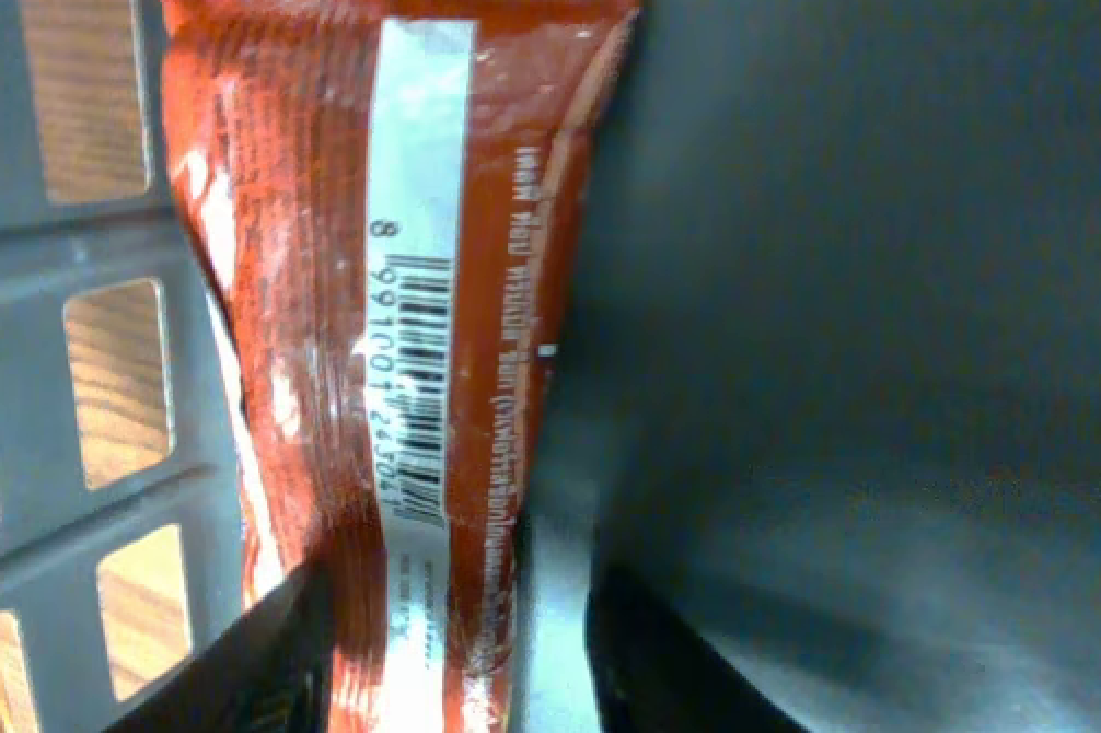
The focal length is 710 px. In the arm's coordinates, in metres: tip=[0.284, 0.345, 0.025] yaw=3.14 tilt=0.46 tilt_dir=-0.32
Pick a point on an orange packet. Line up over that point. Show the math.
Orange packet: at (388, 82)
Where the gripper would land: (459, 600)
Gap right in the image ~ -0.004 m
Gap up in the image ~ 0.065 m
Image right, in the arm's axes = (cos(yaw), sin(yaw)) = (cos(3.14), sin(3.14)) = (-1.000, 0.002)
Image up, in the arm's axes = (-sin(yaw), cos(yaw)) = (-0.002, -1.000)
Move = gap right * image right + gap up * image up = -0.004 * (-1.000, 0.002) + 0.065 * (-0.002, -1.000) = (0.004, -0.065) m
New position = tip + move = (0.284, 0.345) + (0.004, -0.065) = (0.288, 0.280) m
Length of the move = sqrt(0.004**2 + (-0.065)**2) = 0.065 m
Already lined up (within 0.02 m)? 0.065 >= 0.02, so no
